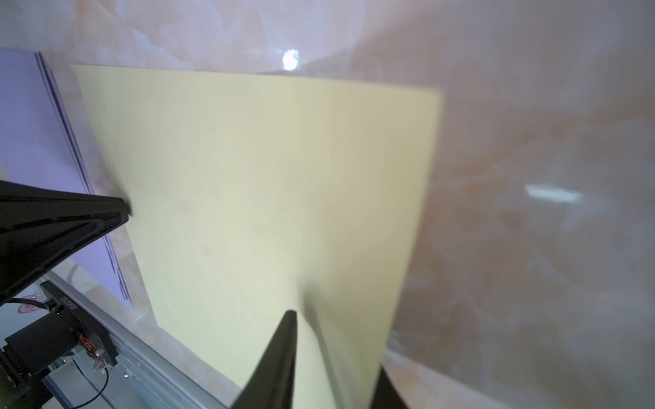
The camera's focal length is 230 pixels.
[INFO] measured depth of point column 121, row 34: 99 mm.
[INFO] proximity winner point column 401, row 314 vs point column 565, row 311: Point column 565, row 311.
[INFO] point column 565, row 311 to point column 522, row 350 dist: 17 mm.
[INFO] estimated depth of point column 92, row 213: 130 mm.
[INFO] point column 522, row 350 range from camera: 68 mm.
